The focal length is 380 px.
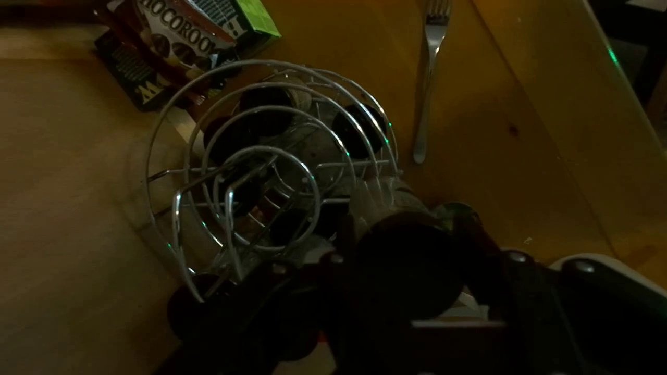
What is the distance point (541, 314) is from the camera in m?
0.090

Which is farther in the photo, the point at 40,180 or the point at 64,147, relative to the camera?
the point at 64,147

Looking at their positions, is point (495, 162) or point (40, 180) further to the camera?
point (495, 162)

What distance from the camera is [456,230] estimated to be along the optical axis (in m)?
0.164

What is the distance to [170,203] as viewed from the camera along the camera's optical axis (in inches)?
12.87

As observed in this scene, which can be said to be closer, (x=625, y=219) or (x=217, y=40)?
(x=217, y=40)

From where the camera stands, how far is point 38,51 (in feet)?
0.974

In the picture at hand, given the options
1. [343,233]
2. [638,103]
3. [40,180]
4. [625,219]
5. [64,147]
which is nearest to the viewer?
[343,233]

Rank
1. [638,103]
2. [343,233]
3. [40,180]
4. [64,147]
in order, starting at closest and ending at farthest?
[343,233] < [40,180] < [64,147] < [638,103]

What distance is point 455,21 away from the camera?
14.53 inches

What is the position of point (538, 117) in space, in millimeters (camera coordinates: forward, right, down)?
(384, 203, -72)

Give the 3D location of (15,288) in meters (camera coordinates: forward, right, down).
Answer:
(0.202, -0.169, 0.052)

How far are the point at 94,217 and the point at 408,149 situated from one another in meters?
0.291

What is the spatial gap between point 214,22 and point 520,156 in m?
0.320

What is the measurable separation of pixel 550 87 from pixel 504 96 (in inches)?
1.70

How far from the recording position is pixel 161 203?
12.54 inches

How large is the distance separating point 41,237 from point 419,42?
1.133 feet

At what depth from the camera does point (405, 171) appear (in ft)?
1.371

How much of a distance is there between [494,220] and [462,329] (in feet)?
1.168

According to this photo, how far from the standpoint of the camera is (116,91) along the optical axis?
13.59 inches

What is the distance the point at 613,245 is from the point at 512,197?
118 millimetres

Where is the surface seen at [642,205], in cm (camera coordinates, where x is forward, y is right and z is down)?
(39.3, 31.5, 1.6)

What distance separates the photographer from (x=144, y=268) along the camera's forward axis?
27.3 centimetres
